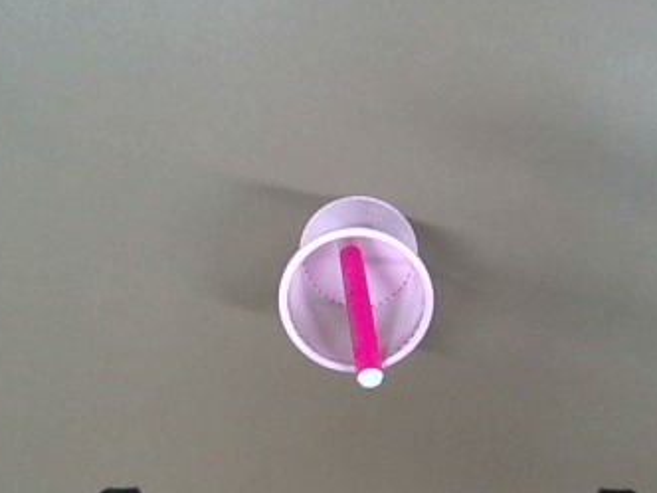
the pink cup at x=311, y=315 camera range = 0.501 m
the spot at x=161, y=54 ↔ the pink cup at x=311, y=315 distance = 0.195 m
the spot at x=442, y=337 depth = 0.560 m
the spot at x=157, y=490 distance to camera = 0.607 m
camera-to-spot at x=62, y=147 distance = 0.532 m
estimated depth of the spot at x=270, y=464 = 0.597 m
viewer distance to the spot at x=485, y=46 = 0.499 m
